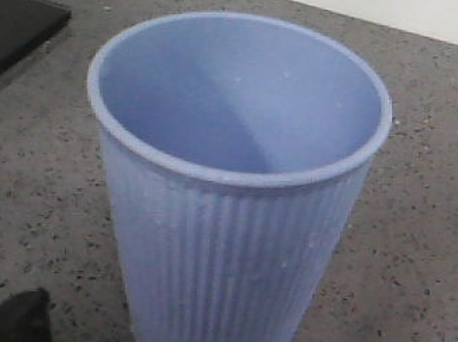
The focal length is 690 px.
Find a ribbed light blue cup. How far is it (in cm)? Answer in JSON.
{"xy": [245, 125], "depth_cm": 23.8}
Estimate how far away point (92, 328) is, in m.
0.25
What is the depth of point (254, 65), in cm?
22.9
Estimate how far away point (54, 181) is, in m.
0.30
